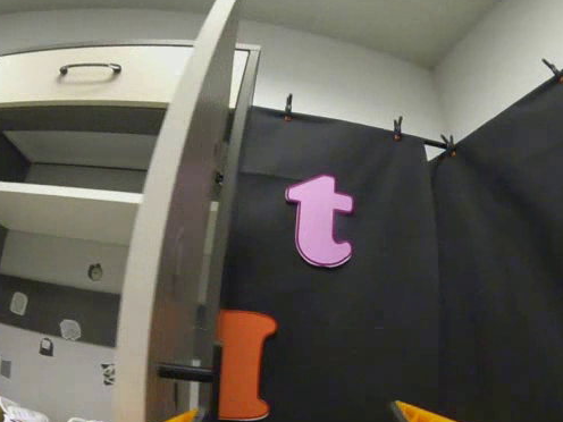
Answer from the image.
1. Report the depth value at the spot at pixel (x=65, y=85).
a: 48.5 centimetres b: 83.6 centimetres
a
2. Is the gap between the camera and the spot at pixel (x=140, y=84) smaller than 70 centimetres?
a: No b: Yes
b
3. How far off is the spot at pixel (x=293, y=64) from whoever took this picture?
a: 184.4 centimetres b: 290.9 centimetres c: 458.8 centimetres d: 116.9 centimetres
a
4. distance camera the spot at pixel (x=358, y=175)
a: 163.8 centimetres b: 104.8 centimetres
b
5. i need the depth for the spot at pixel (x=403, y=11)
a: 46.2 centimetres b: 170.6 centimetres c: 88.8 centimetres
b
6. What's the camera depth reading for the spot at pixel (x=282, y=224)?
a: 93.8 centimetres b: 190.0 centimetres
a
7. the camera and the spot at pixel (x=287, y=336) more than 60 centimetres apart?
a: No b: Yes
b
